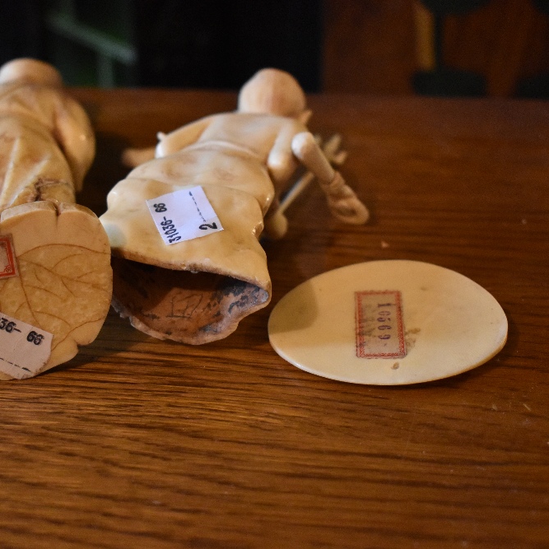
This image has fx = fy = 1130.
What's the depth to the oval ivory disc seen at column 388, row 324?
279 millimetres

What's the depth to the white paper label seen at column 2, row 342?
262 millimetres

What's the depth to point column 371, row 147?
367 millimetres

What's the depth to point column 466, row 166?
354 millimetres

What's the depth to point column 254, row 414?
263 millimetres

